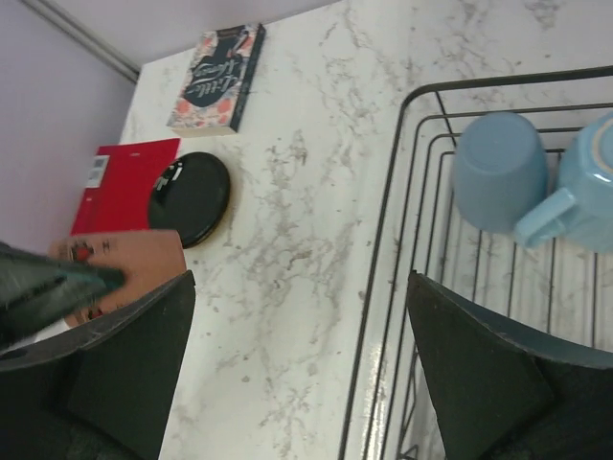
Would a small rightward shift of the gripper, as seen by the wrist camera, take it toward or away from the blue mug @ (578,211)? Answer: toward
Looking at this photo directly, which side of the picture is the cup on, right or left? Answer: right
